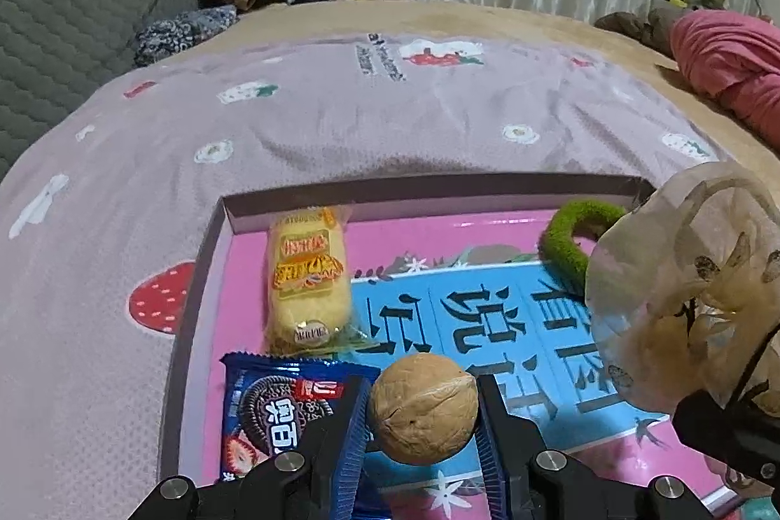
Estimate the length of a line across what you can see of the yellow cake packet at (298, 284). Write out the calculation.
Real size ≈ 4.1 cm
Endpoints: (266, 290), (349, 275)
Size in the image = √((349 - 266)² + (290 - 275)²) = 84 px
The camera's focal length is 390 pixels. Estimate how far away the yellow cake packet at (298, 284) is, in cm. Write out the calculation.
Depth = focal length · real size / size in the image = 390 · 4.1 / 84 = 19.0 cm
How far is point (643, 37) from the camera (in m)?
1.103
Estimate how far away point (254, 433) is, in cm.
12.9
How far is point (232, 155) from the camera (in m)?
0.285
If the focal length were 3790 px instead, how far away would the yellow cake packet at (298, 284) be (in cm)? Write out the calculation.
Depth = focal length · real size / size in the image = 3790 · 4.1 / 84 = 185.0 cm
